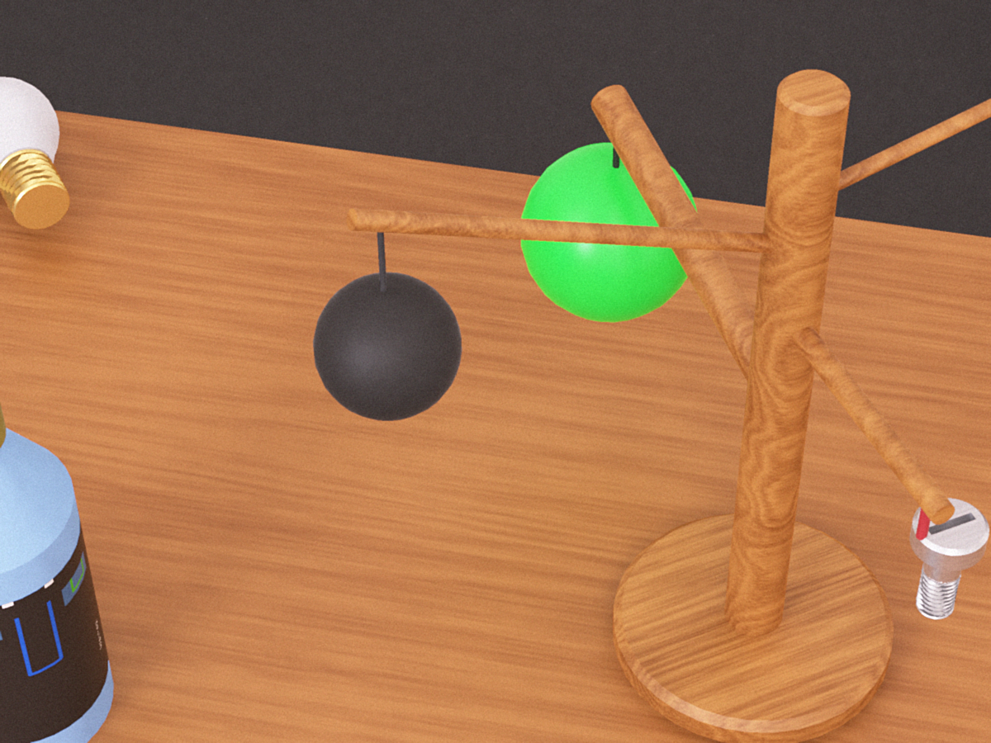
What's the straight distance from the spot at pixel 850,81 over to the bulb @ 30,156 in cm? 130.7 cm
what is distance of the bulb @ 30,156 to the camera
(in cm) 98.5 cm
I'm trying to figure out if the ball @ 594,267 or the bolt @ 947,556 is closer to the camera. Which? the bolt
Estimate how far from the lens the spot at pixel 125,233 is. (in cm) 100.3 cm
distance from the bolt @ 947,556 to the spot at pixel 367,423 in cm? 30.6 cm
What depth does the camera see the spot at pixel 850,81 at in cm? 216.3 cm
How far does the camera sit from the spot at pixel 682,291 in cm? 97.4 cm
Would you say the spot at pixel 832,100 sits under 42 cm away from the camera? no
